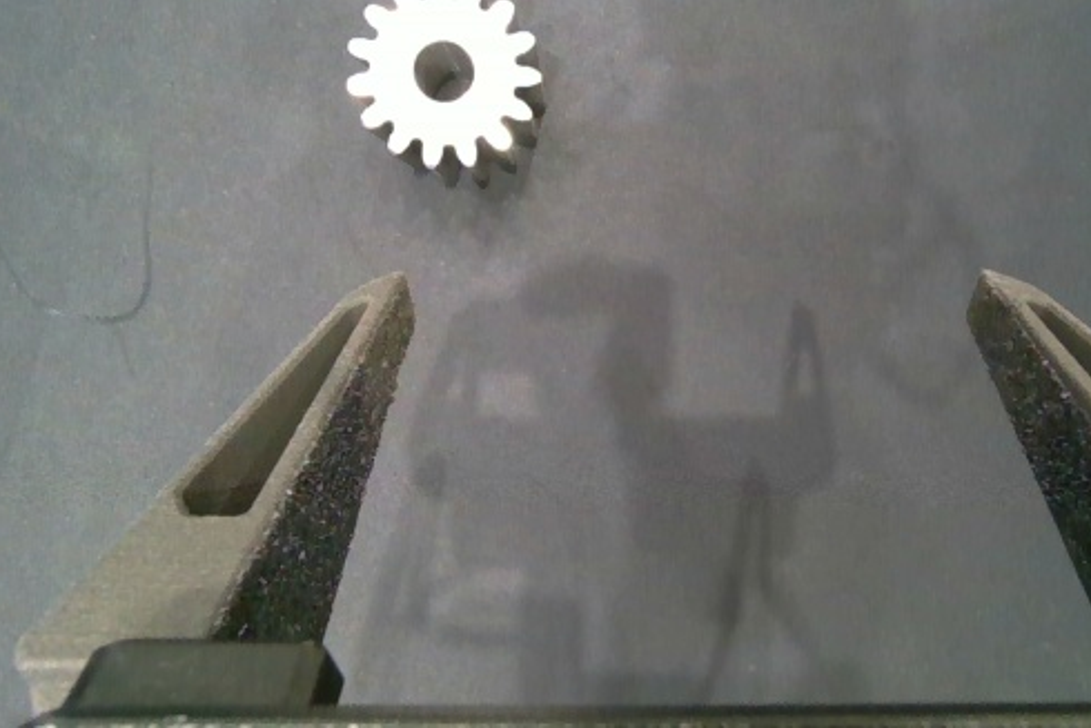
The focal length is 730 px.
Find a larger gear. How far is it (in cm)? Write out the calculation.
Position in the image: (444, 47)
Edge pixels: (377, 37), (535, 119)
Apparent span = sqrt((535 - 377)^2 + (119 - 37)^2) = 178 px
Actual span ≈ 4.6 cm
Distance = focal length * actual span / apparent span = 730 * 4.6 / 178 = 18.9 cm
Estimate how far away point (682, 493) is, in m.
0.232
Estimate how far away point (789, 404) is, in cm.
23.4
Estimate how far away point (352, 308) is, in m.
0.111
